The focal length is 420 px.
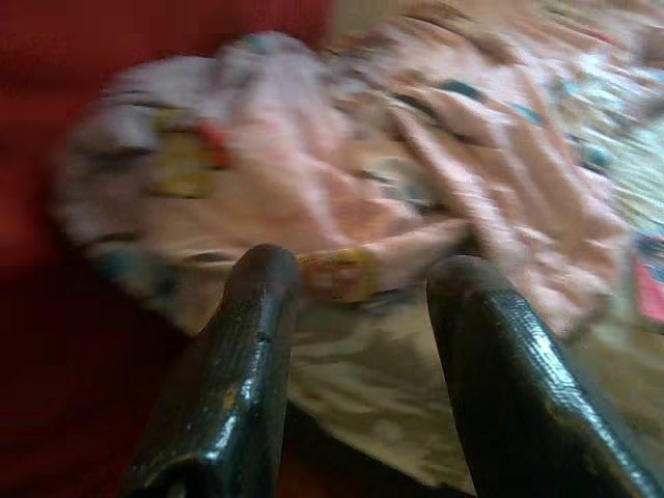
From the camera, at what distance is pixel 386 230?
355mm

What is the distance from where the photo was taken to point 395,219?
36.1 centimetres

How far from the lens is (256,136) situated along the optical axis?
14.66 inches

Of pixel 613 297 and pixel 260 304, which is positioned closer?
pixel 260 304

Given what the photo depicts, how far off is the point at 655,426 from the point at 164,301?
17.32 inches

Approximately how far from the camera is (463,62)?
2.235ft

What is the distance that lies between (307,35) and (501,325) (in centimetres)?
80.3

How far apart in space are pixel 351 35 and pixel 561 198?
2.393ft

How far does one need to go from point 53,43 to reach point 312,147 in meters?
0.229

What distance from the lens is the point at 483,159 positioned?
1.376 feet

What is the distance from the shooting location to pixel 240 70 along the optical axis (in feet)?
1.543

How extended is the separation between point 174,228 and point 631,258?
1.388ft

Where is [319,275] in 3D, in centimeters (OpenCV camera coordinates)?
(-0.9, 2.0, 33.3)

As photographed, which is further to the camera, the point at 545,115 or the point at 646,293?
the point at 545,115

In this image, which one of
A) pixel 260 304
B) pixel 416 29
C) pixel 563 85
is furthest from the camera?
pixel 416 29

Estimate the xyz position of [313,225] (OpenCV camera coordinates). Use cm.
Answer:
(-1.4, -2.1, 35.3)

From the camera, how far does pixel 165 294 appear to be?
1.309ft

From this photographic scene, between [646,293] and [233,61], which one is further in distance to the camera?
[233,61]

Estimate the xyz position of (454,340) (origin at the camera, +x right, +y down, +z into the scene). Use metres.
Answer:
(0.026, 0.019, 0.087)

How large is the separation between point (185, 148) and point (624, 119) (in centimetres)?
57.7

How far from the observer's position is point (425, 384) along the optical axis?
391mm

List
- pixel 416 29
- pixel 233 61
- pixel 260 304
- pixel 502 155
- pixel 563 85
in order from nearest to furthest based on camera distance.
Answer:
pixel 260 304
pixel 502 155
pixel 233 61
pixel 563 85
pixel 416 29

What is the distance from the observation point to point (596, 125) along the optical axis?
1.718 ft
